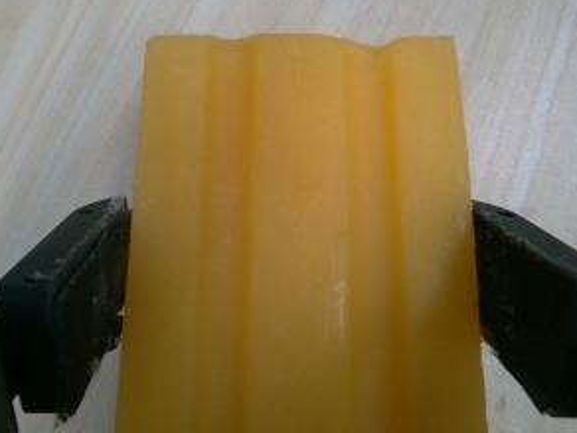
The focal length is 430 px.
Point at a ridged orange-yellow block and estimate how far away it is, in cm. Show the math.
Position in the image: (301, 329)
Edges: (131, 234), (471, 234)
Apparent size = 471 - 131 = 340 px
True size ≈ 6.0 cm
Distance = focal length * true size / apparent size = 430 * 6.0 / 340 = 7.6 cm
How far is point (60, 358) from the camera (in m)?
0.066
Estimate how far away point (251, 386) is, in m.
0.081
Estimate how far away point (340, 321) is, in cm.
8.3
